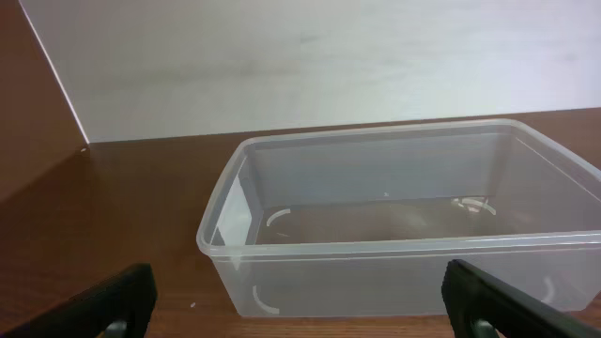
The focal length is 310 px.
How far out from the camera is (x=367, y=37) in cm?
54.3

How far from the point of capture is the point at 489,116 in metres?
0.593

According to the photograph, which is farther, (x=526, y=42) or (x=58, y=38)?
(x=58, y=38)

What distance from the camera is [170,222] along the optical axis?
411 millimetres

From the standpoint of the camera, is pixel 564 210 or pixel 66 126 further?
pixel 66 126

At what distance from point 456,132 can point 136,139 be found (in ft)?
2.140

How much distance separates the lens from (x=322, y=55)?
1.857 feet

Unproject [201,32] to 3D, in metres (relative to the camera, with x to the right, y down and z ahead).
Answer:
(-0.186, -0.255, 0.562)

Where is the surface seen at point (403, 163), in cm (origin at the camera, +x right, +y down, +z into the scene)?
(12.2, -0.7, 36.7)

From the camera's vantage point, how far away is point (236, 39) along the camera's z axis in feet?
1.850

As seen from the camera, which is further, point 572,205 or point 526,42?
point 526,42

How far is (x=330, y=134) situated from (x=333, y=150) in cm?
2.0

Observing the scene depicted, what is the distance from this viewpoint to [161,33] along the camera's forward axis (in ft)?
1.867

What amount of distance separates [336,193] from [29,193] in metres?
0.534

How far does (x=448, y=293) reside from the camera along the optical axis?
94 millimetres

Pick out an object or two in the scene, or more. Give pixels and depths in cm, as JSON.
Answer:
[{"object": "container", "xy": [394, 216], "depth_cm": 37.4}]

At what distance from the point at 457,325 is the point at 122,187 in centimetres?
54.3

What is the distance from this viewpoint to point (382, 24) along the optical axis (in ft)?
1.743
